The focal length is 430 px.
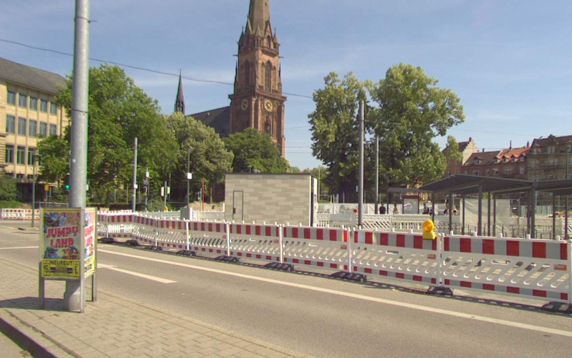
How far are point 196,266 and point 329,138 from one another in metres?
45.1

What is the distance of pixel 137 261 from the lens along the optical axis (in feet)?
39.3

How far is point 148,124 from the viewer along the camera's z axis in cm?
6069

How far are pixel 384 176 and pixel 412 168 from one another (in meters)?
4.05

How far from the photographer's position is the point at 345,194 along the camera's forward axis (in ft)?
200

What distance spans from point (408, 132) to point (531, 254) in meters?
50.6

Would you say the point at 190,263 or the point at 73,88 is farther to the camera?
the point at 190,263

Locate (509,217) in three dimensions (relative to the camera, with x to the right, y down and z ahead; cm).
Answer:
(1143, 190, 2108)

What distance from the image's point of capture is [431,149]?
5621 cm

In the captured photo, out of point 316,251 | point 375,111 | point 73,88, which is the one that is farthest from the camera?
point 375,111

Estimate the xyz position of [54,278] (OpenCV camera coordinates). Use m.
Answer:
(-4.07, 1.72, 7.81)

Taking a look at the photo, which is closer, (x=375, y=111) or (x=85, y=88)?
(x=85, y=88)

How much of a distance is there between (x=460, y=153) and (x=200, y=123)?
4091 cm

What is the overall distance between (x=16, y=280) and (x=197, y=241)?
1359cm

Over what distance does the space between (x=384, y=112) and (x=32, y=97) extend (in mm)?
56064

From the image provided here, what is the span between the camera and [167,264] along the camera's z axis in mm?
11426

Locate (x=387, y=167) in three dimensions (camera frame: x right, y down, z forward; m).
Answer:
(13.37, -1.48, 55.16)

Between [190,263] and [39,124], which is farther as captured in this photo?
[39,124]

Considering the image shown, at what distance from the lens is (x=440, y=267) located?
34.5 feet

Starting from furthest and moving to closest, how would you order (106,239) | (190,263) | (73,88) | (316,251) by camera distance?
1. (106,239)
2. (316,251)
3. (190,263)
4. (73,88)

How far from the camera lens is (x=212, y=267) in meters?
11.0

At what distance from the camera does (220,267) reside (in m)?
11.1

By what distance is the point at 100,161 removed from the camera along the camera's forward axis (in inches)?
2223
